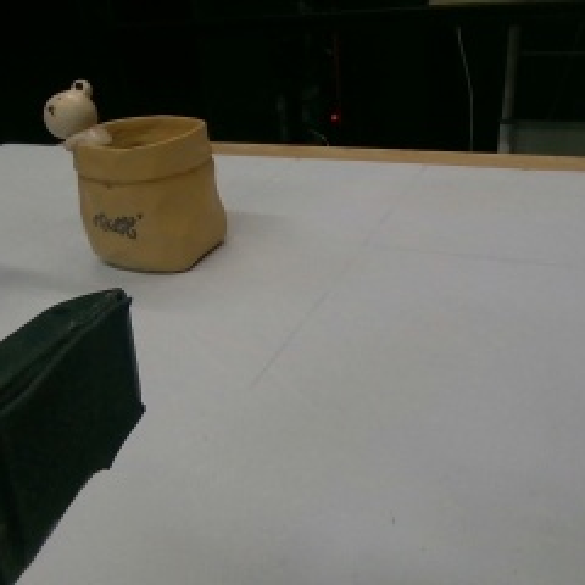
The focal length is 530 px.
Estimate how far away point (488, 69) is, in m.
1.571
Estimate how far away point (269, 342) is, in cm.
25.0
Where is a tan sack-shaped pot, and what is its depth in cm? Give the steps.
Position in the image: (147, 188)
Opposite edges: (82, 204), (215, 185)
Span in the image = sqrt((215 - 82)**2 + (204 - 185)**2) = 134 px
Physical span ~ 7.6 cm
Depth = focal length * physical span / span in the image = 530 * 7.6 / 134 = 30.1 cm
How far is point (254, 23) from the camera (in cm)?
118.4
